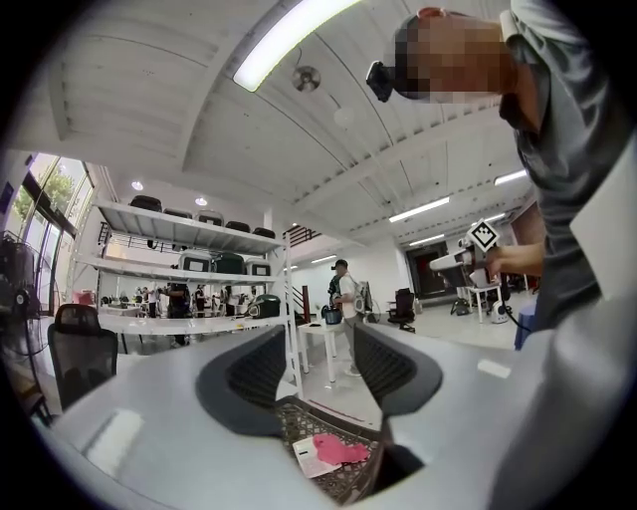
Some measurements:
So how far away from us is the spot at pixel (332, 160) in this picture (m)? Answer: 1.871m
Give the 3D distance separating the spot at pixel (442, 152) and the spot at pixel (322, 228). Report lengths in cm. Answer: 268.3cm
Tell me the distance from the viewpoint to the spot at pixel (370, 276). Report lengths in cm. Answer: 484.5cm
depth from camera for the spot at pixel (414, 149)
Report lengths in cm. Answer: 145.4cm
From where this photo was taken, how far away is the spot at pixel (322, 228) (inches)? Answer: 133.3in
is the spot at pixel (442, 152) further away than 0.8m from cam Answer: Yes
